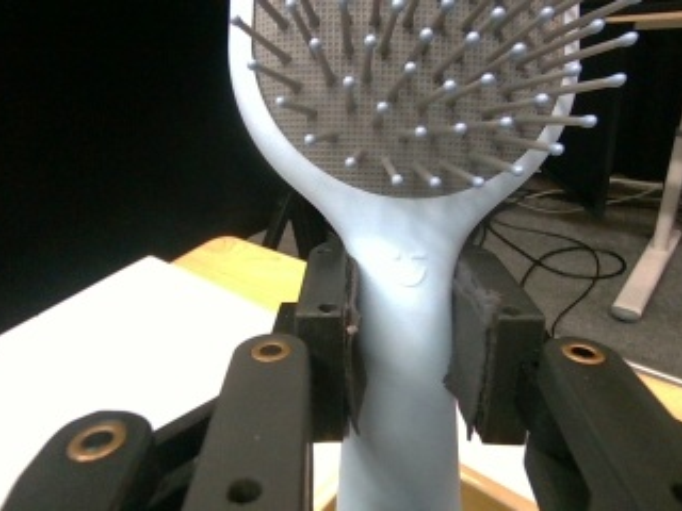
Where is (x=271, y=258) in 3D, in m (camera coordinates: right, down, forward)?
(-0.076, 0.004, 0.519)

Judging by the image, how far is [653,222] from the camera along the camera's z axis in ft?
5.284

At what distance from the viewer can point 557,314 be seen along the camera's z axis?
1294mm

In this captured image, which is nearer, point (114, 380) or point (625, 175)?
point (114, 380)

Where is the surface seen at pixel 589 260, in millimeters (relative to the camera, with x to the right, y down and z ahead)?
(810, 17, 1483)

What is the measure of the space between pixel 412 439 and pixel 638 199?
2040mm

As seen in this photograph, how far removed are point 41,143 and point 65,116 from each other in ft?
0.163

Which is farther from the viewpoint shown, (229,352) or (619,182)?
(619,182)

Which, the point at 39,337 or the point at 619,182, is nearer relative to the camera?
the point at 39,337

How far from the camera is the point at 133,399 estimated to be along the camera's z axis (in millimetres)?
339

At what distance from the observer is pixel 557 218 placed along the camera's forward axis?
1.738m

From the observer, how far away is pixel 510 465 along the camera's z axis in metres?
0.250

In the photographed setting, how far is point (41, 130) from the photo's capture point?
0.606 meters

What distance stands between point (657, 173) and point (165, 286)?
184.4 cm

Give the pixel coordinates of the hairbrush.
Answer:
[414,128]

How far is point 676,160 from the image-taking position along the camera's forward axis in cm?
126.1

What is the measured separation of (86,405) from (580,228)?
169.9 centimetres

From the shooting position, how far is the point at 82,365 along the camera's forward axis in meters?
0.382
